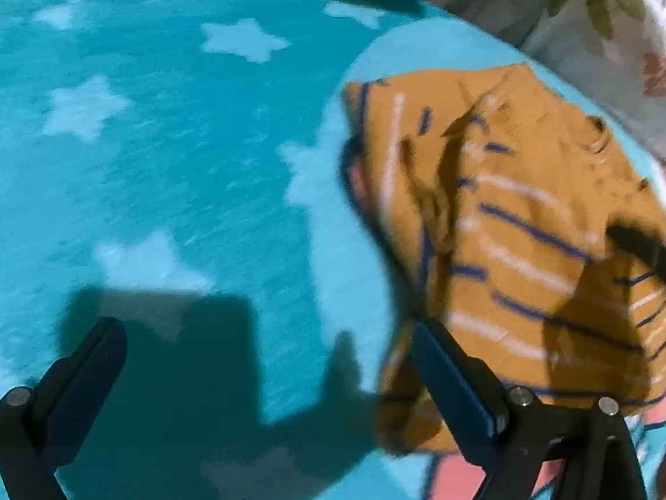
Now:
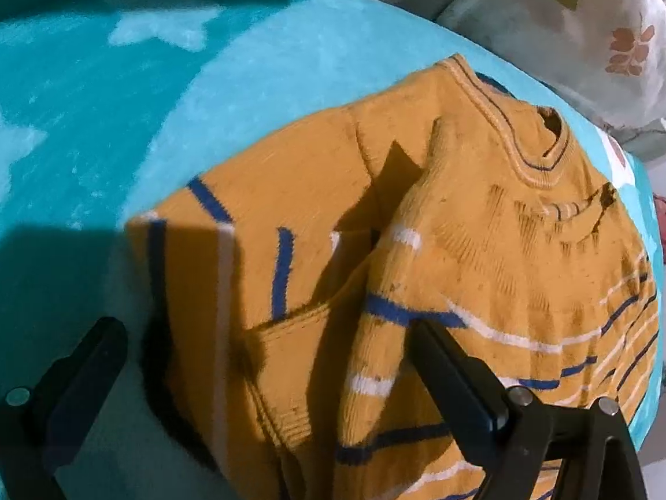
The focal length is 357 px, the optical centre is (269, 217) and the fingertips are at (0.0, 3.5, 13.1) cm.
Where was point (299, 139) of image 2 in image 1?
[432, 76]
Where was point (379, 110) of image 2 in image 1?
[475, 77]
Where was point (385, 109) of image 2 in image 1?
[479, 76]
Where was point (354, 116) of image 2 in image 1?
[461, 76]
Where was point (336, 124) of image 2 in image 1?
[452, 76]
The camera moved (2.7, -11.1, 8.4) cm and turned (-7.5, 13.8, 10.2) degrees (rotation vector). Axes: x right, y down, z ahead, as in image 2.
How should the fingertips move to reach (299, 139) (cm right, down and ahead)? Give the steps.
In image 1: (432, 76)
Lens distortion: too large to triangulate
Depth ≈ 13.7 cm
Right of the camera = (x - centre x) * depth / focal length = (299 - 269) * 13.7 / 357 = 1.2 cm
Down from the camera = (y - centre y) * depth / focal length = (139 - 217) * 13.7 / 357 = -3.0 cm
From the fingertips = (right, down, depth) - fingertips = (1.2, -3.0, 13.7) - (0.0, 3.5, 13.1) = (1.2, -6.5, 0.6) cm
Would closing now pinch that exact spot? no
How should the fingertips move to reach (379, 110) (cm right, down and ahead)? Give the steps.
In image 1: (475, 77)
Lens distortion: too large to triangulate
Depth ≈ 15.3 cm
Right of the camera ≈ 5.0 cm
Down from the camera ≈ -4.9 cm
From the fingertips = (right, down, depth) - fingertips = (5.0, -4.9, 15.3) - (0.0, 3.5, 13.1) = (5.0, -8.4, 2.2) cm
Would closing now pinch that exact spot? no
